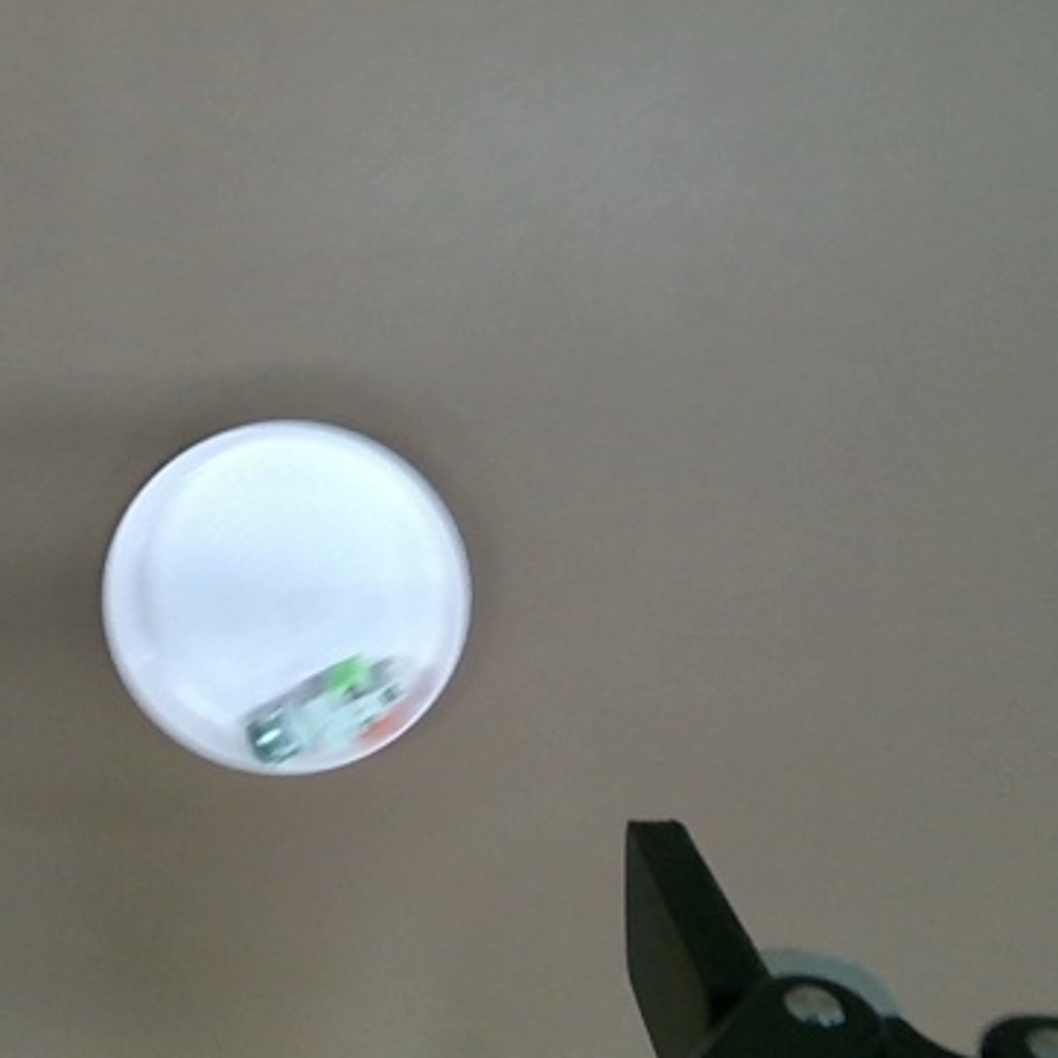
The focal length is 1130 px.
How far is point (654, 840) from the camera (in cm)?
15.5
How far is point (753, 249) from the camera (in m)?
0.567
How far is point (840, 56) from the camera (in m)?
0.553
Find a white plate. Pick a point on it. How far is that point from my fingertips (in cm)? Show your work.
Where the fingertips would meet: at (293, 846), depth ≈ 16.4 cm
White plate: at (287, 549), depth ≈ 58.8 cm
Forward = object depth − fingertip depth = 58.8 − 16.4 = 42.4 cm
Right of the fingertips ≈ -3.1 cm
Down from the fingertips ≈ -0.1 cm
Total distance = √(forward² + right² + down²) = √(42.4² + (-3.1)² + (-0.1)²) = 42.5 cm
